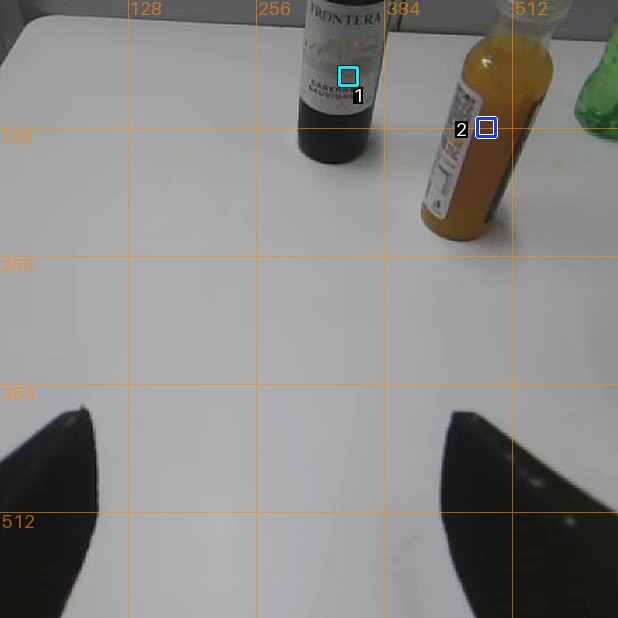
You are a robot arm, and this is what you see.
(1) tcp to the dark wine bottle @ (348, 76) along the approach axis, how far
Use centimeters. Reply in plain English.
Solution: Along the gripper's pointing direction, the dark wine bottle @ (348, 76) lies ahead of the fingertips by 40.1 cm.
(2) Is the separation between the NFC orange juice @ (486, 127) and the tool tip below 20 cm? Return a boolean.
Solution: False
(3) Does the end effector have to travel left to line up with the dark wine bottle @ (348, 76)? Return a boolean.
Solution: False
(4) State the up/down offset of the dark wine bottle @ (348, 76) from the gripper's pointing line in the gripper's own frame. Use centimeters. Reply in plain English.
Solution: To line the gripper up with the dark wine bottle @ (348, 76) in its own frame, it must move 5.6 cm up.
